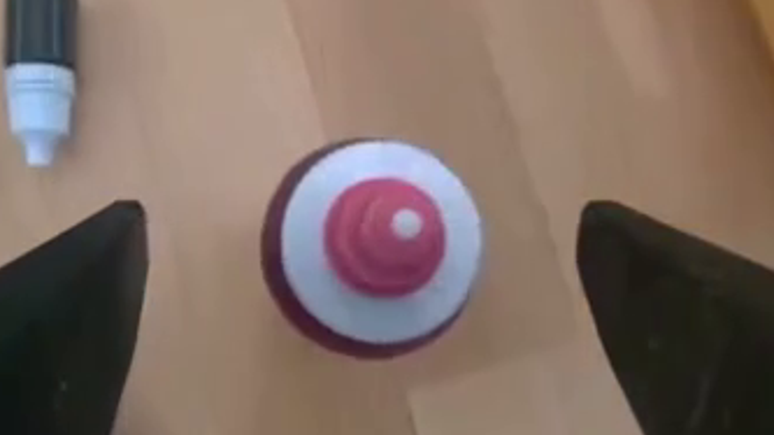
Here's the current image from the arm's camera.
If I poke the white cap @ (36, 82) on its right side, will it slide toward the centre of the photo?
no
Turning the image 90 degrees counterclockwise, in which half would the white cap @ (36, 82) land, top or bottom?
bottom
